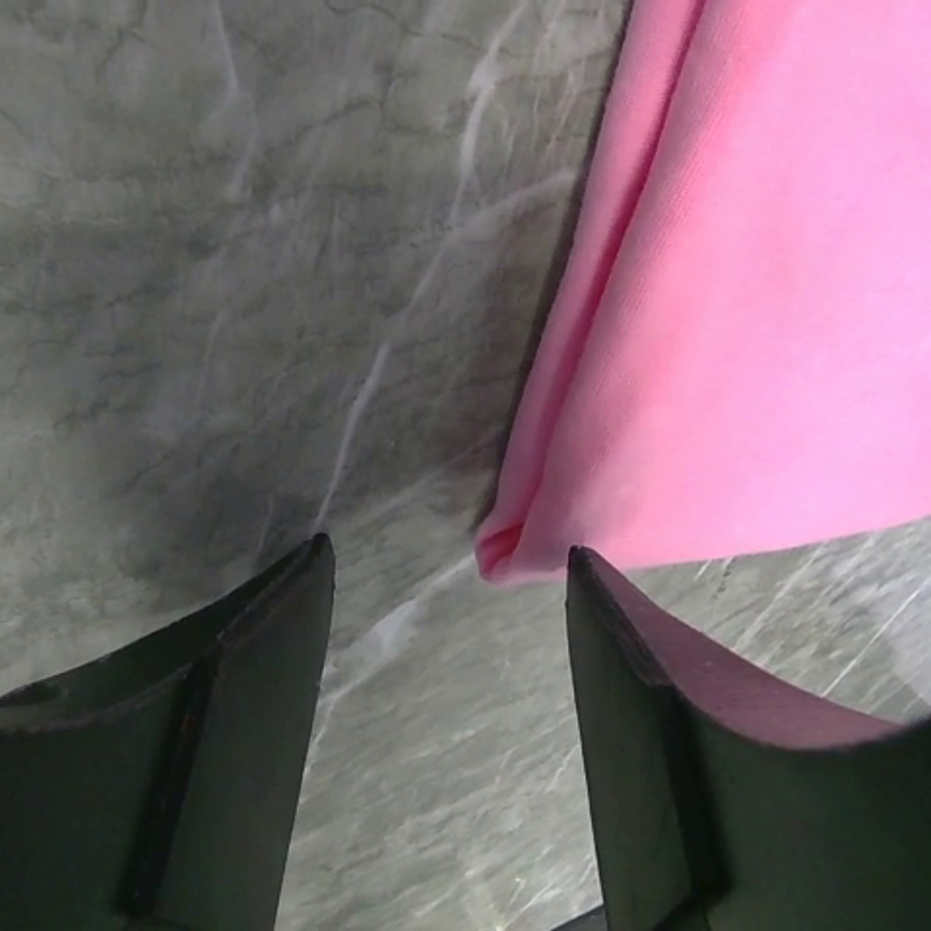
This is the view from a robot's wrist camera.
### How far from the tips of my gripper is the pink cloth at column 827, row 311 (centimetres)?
Close to 9.5 centimetres.

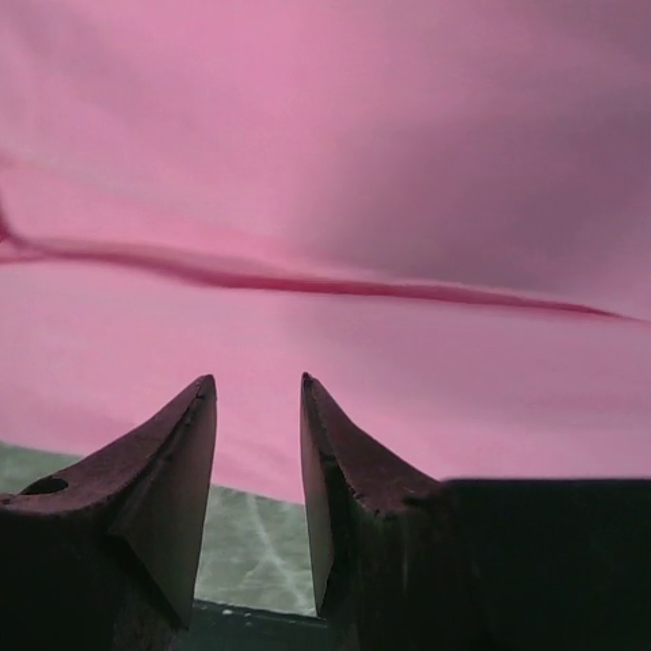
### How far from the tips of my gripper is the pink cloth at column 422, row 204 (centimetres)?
Close to 7.8 centimetres.

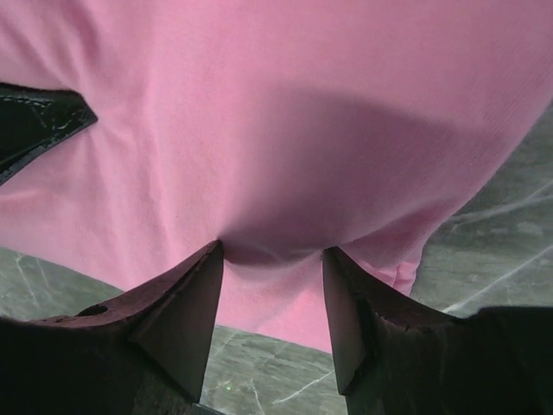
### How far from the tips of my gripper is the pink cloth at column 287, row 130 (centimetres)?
Close to 5.5 centimetres.

